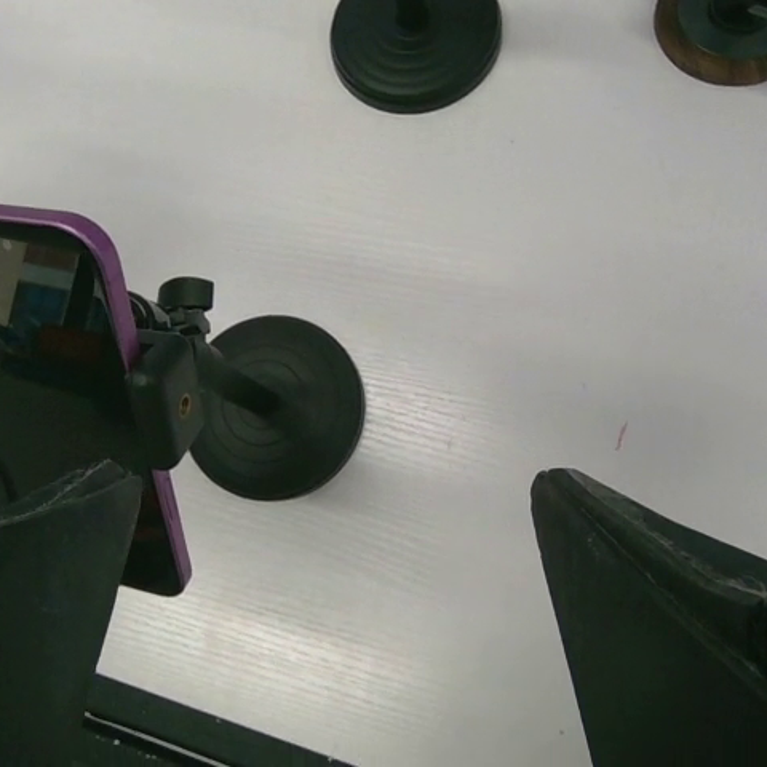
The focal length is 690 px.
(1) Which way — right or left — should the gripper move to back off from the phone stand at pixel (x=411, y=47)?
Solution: Left
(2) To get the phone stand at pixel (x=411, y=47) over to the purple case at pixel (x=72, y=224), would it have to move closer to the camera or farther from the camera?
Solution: Closer
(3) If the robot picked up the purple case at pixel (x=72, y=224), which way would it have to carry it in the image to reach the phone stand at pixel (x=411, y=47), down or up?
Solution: Up
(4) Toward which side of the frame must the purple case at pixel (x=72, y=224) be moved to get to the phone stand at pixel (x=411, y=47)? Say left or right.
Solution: Right
